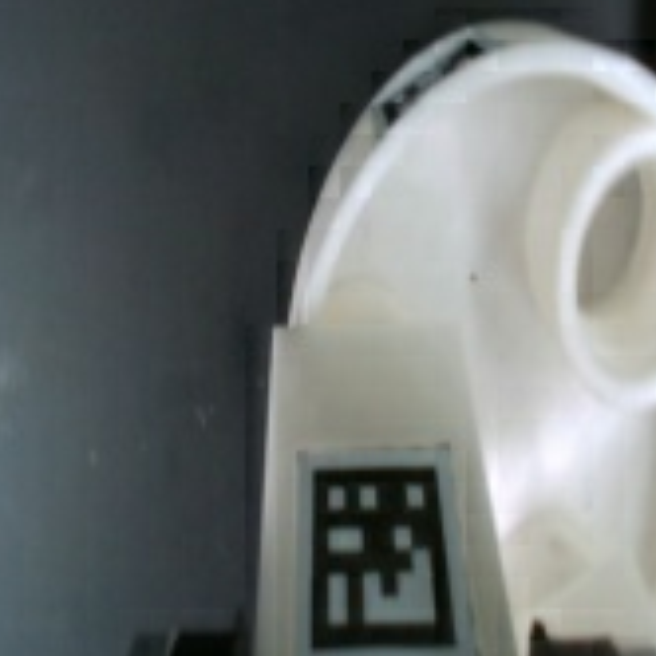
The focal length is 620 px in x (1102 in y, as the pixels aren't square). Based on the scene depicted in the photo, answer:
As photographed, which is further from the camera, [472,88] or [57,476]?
[57,476]

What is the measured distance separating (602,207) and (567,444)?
31 mm

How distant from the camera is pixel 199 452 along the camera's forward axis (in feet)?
0.510

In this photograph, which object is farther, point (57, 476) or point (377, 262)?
point (57, 476)

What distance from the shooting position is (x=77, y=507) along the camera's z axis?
158mm

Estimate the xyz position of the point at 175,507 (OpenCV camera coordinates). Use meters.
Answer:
(-0.038, 0.026, 0.158)

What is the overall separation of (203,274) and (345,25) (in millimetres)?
46

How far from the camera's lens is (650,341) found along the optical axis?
0.121 m

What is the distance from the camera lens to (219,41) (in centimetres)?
13.6

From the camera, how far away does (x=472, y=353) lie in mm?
140

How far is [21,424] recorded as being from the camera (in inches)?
6.05

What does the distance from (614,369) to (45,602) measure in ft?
0.460

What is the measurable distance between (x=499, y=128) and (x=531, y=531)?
56mm

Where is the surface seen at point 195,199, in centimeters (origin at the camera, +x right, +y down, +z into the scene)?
(-3.0, -1.6, 14.3)

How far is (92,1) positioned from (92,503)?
0.224ft

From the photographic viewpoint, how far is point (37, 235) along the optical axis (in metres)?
0.144

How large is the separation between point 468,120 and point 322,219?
1.34 inches

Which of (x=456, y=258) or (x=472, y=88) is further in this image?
(x=456, y=258)

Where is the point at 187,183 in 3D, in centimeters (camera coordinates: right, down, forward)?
(-3.2, -1.8, 14.2)

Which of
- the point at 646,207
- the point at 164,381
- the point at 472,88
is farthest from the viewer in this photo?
the point at 164,381

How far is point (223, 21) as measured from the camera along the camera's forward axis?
135 mm

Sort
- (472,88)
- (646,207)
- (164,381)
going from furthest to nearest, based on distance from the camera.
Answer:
1. (164,381)
2. (646,207)
3. (472,88)

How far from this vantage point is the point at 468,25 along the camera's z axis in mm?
136
